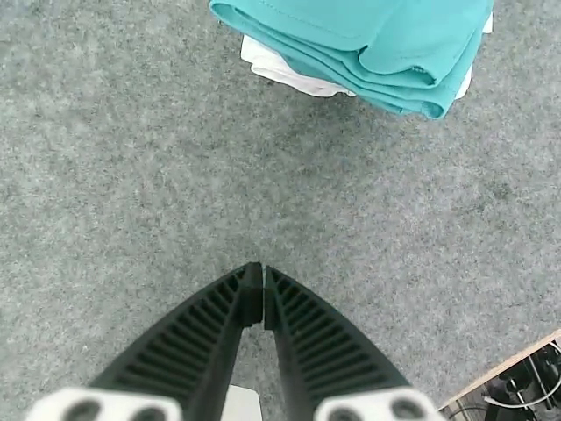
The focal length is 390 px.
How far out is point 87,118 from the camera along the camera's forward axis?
0.795ft

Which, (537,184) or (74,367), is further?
(537,184)

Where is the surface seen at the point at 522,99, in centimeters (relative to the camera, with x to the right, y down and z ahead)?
(16.4, -7.8, 27.7)

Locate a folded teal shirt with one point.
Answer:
(367, 39)

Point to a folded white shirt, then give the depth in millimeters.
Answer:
(281, 70), 247 millimeters

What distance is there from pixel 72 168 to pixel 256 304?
176 mm

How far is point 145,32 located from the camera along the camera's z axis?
249 mm

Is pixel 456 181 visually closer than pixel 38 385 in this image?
No

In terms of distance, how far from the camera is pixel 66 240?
0.775 ft

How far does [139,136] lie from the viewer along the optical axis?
245 millimetres

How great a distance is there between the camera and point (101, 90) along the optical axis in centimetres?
24.4

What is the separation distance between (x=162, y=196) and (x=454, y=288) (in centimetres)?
19.9

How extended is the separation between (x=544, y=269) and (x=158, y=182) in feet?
0.867

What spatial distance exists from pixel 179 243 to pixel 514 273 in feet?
0.732

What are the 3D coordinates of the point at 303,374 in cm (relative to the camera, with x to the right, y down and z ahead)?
(0.3, 3.6, 8.7)

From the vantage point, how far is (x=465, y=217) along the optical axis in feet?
0.877

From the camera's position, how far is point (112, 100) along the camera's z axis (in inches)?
9.63

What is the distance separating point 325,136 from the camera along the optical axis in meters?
0.260
